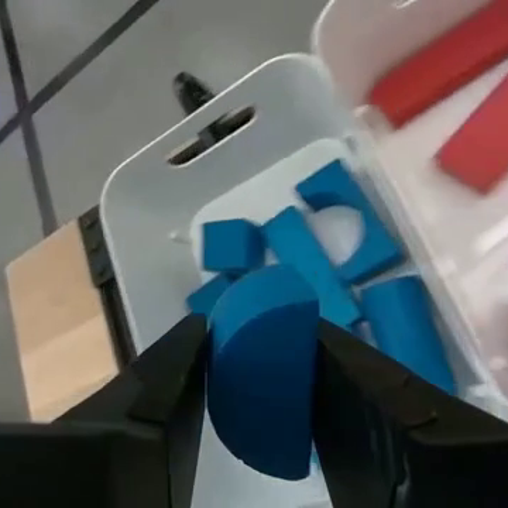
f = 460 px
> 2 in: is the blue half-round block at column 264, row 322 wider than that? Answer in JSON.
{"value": false}
